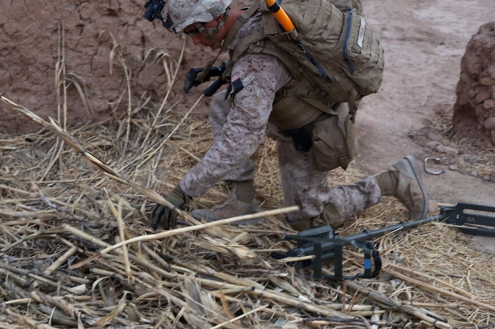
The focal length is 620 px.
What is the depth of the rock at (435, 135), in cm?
478.1
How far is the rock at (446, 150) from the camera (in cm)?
451.6
